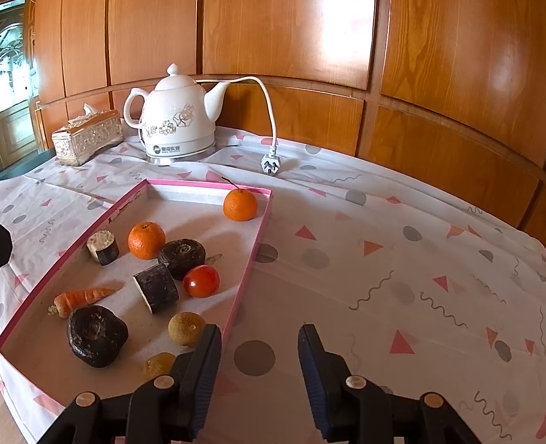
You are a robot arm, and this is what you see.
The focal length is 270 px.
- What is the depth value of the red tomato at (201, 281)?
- 20.9 centimetres
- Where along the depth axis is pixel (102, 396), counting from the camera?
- 13.0 centimetres
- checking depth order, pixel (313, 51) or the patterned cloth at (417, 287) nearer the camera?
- the patterned cloth at (417, 287)
